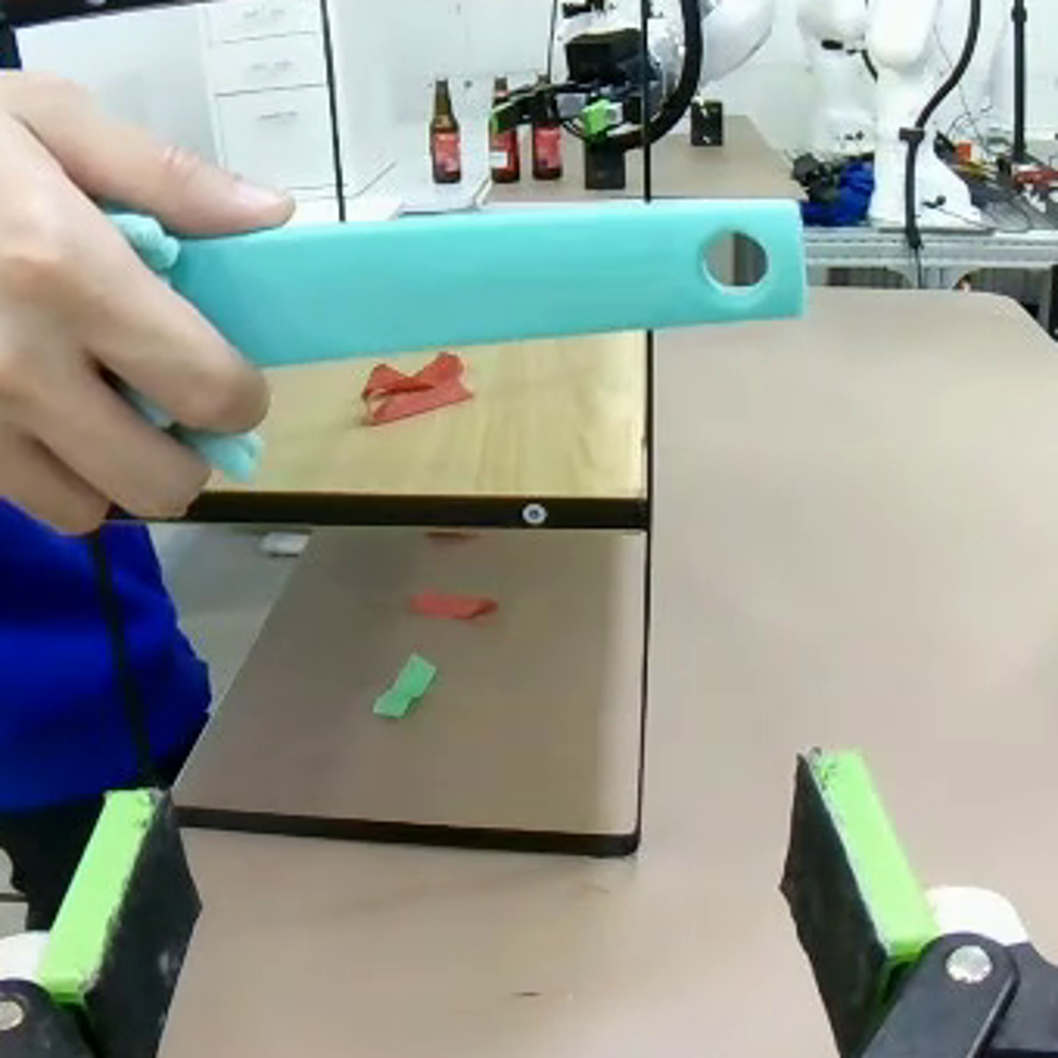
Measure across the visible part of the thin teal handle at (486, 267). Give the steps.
Real size: about 2.7 cm
Edges: (482, 216), (493, 339)
Apparent size = sqrt((493 - 482)^2 + (339 - 216)^2) = 123 px
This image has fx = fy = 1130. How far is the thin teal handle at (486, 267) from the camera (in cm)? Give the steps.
Depth = focal length * real size / apparent size = 1130 * 2.7 / 123 = 24.8 cm
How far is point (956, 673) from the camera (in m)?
0.509
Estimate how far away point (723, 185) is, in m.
2.185
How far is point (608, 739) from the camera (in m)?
0.498
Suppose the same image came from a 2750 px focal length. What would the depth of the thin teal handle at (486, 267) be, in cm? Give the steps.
Depth = focal length * real size / apparent size = 2750 * 2.7 / 123 = 60.4 cm
